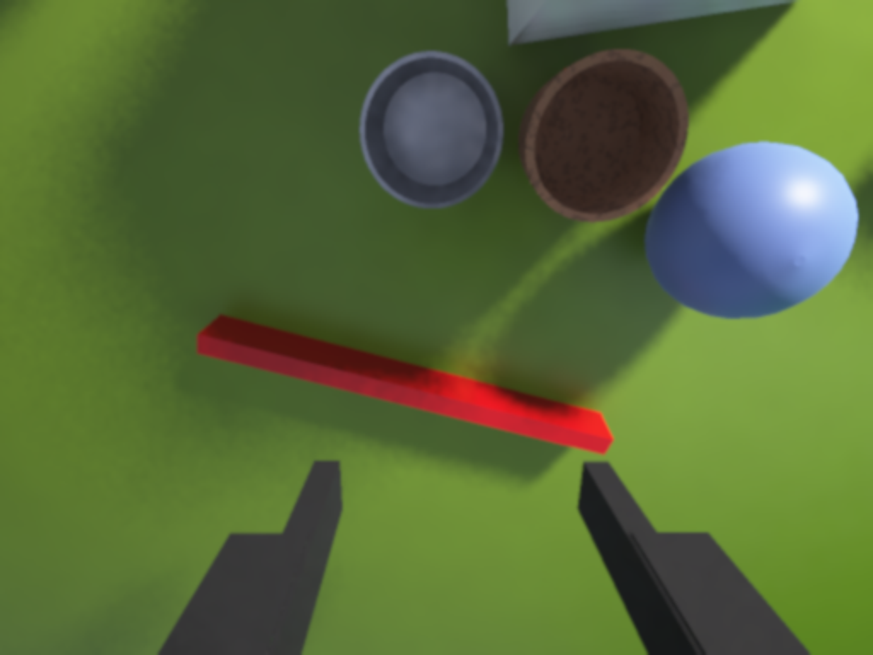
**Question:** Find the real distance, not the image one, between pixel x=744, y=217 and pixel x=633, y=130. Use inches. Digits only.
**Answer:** 2.1

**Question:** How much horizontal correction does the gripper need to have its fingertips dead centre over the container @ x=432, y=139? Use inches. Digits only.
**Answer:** 3.6

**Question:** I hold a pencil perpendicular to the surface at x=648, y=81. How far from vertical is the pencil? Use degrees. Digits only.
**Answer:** 87

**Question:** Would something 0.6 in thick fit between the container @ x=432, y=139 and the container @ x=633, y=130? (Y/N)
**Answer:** N.

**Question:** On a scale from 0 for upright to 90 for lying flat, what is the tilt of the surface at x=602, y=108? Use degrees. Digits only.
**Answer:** 90

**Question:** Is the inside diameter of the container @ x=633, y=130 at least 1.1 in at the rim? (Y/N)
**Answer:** Y.

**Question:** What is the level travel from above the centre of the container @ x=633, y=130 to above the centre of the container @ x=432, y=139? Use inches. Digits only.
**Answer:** 2.1

